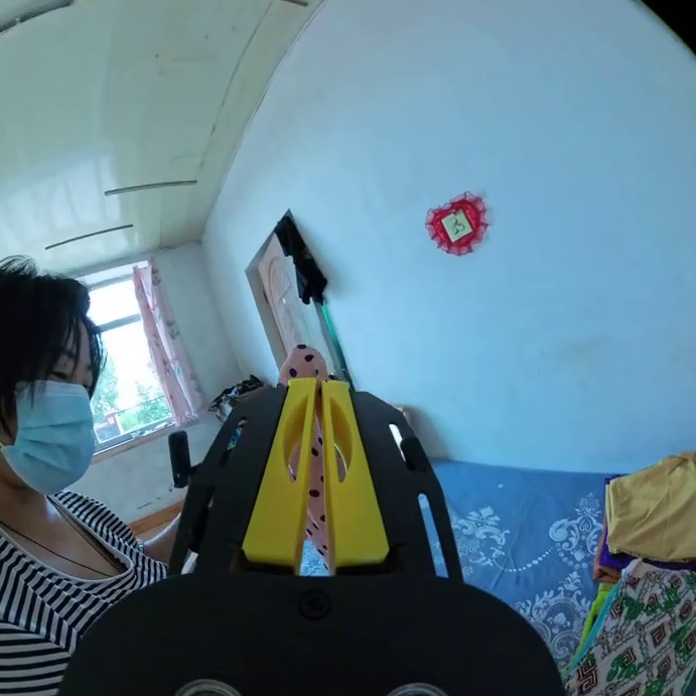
Of pixel (549,392) and pixel (172,413), which lies nearer to the camera?
Pixel (549,392).

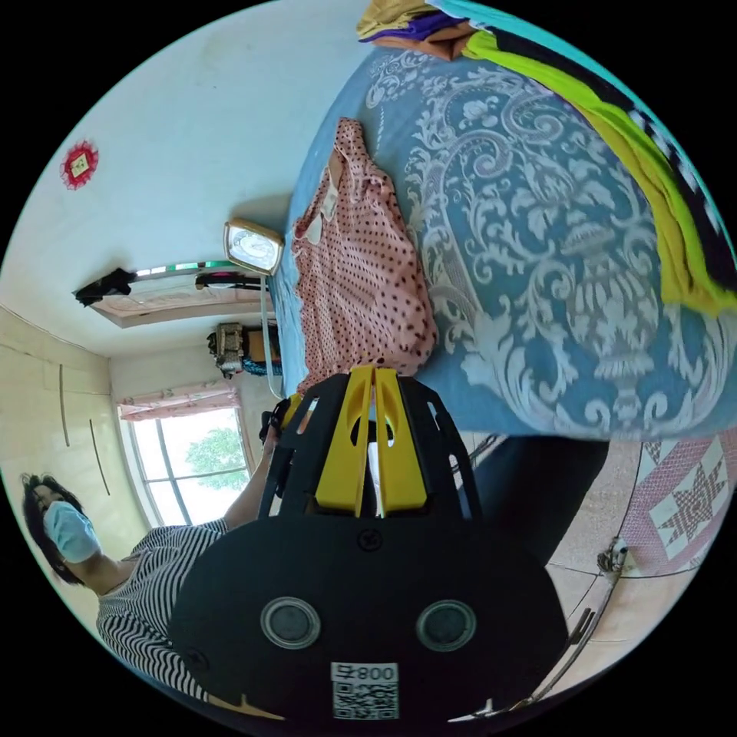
Of pixel (239,361) and pixel (311,264), which lies nearer to the camera?
Pixel (311,264).

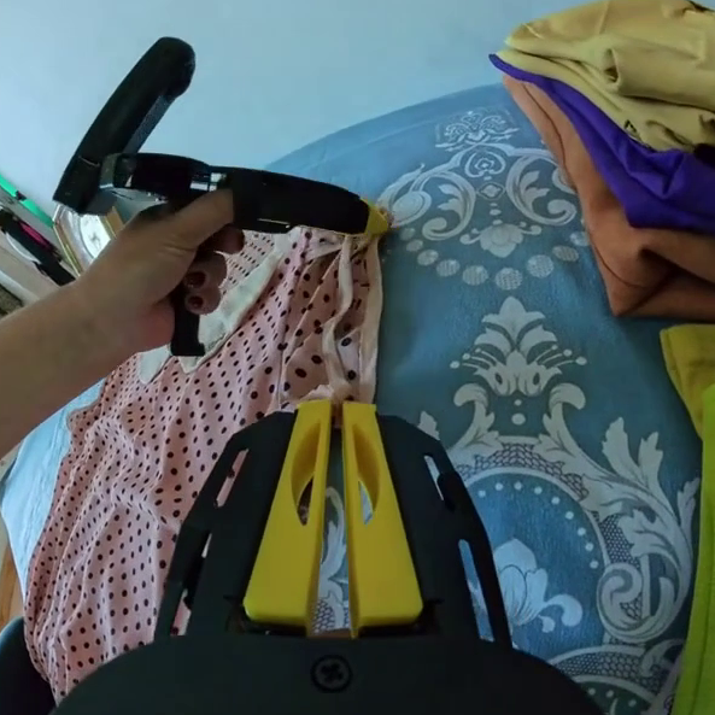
Of pixel (227,306) and pixel (323,696), which lies nearer to the camera?
Pixel (323,696).

